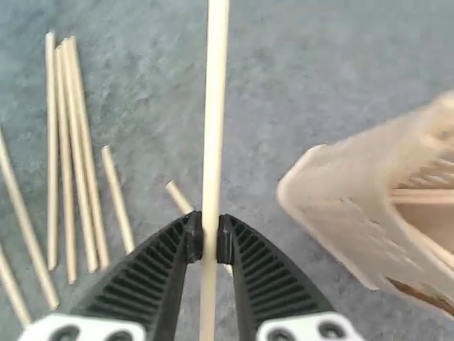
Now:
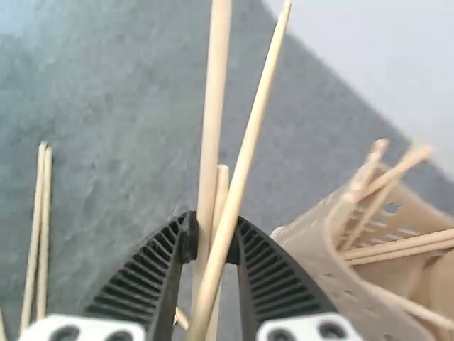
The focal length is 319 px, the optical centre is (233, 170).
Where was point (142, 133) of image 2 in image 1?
[159, 29]
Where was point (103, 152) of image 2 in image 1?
[115, 51]
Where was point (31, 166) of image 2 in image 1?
[38, 66]
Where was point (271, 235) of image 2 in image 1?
[300, 156]
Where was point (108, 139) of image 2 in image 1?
[120, 35]
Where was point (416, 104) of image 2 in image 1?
out of view
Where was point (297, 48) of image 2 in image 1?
out of view
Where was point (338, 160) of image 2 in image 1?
[389, 70]
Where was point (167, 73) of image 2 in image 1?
out of view
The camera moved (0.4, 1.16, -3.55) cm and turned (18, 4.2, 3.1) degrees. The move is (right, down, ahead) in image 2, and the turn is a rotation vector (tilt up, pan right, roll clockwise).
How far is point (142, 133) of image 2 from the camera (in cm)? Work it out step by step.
Match in image 1: (159, 29)
Lens distortion: small
Without the rotation = (159, 29) rotated by (-18, -4.2, -3.1) degrees = (136, 140)
Disparity in y = 140 − 133 = 7 px, too small to triangulate
Estimated depth ≈ 36.6 cm
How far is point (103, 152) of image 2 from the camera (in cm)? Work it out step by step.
Match in image 1: (115, 51)
Lens distortion: small
Without the rotation = (115, 51) rotated by (-18, -4.2, -3.1) degrees = (92, 161)
Disparity in x = 92 − 103 = -11 px
Pixels from centre = 92 − 233 = -141 px
Depth = (focal length × move right − pixels from centre × move ahead) / disparity = (319 × 0.4 − (-141) × (-3.55)) / (-11) = (127.6 − 500.55) / (-11) = -372.95 / (-11) = 33.9 cm
